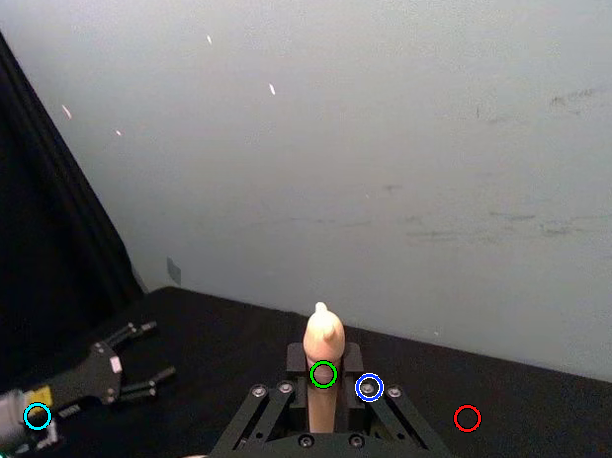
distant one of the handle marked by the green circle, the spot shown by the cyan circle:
the spot shown by the cyan circle
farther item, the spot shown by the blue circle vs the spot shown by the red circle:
the spot shown by the red circle
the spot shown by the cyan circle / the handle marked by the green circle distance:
39.2 centimeters
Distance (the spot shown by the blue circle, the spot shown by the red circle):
32.5 centimeters
